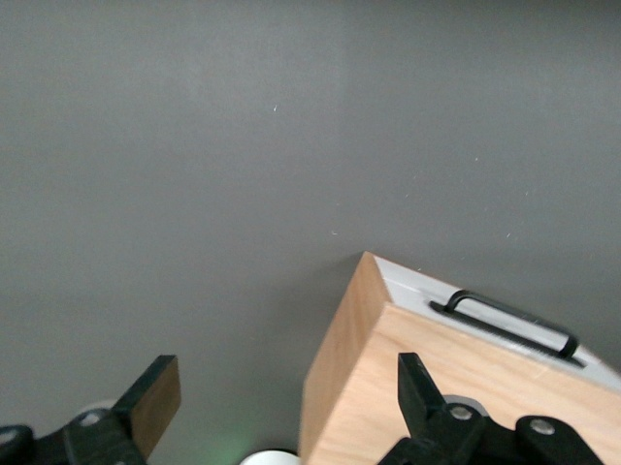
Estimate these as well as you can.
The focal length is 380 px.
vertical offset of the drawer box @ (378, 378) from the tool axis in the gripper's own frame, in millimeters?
It's 112 mm down in the gripper's frame.
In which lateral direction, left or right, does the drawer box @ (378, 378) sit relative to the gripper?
Pretty sure it's right.
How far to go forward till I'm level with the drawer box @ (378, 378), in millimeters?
That'd be 233 mm.
